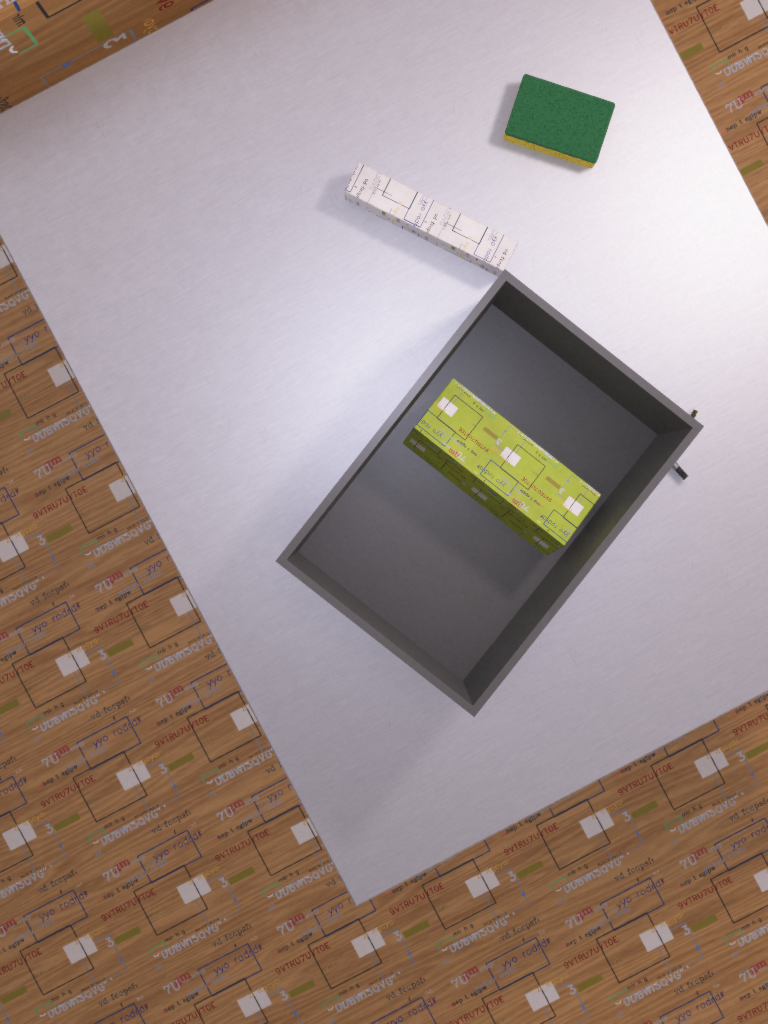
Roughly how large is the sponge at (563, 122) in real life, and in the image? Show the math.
Real span ≈ 10.8 cm
Endpoints: (513, 106), (604, 136)
Span in pixels = √((604 - 513)² + (136 - 106)²) = 96 px
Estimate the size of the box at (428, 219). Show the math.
Real span ≈ 19.9 cm
Endpoints: (349, 180), (508, 259)
Span in pixels = √((508 - 349)² + (259 - 180)²) = 178 px
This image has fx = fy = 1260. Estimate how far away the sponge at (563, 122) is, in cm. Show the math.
Depth = focal length · real span / span in pixels = 1260 · 10.8 / 96 = 141.8 cm
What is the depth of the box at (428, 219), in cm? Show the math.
Depth = focal length · real span / span in pixels = 1260 · 19.9 / 178 = 140.9 cm
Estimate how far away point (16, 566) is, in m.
2.140
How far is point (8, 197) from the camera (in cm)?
145.6
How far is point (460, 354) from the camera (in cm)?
145.6
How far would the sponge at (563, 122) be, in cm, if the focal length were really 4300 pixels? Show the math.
Depth = focal length · real span / span in pixels = 4300 · 10.8 / 96 = 483.8 cm
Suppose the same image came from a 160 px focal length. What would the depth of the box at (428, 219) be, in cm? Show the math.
Depth = focal length · real span / span in pixels = 160 · 19.9 / 178 = 17.9 cm
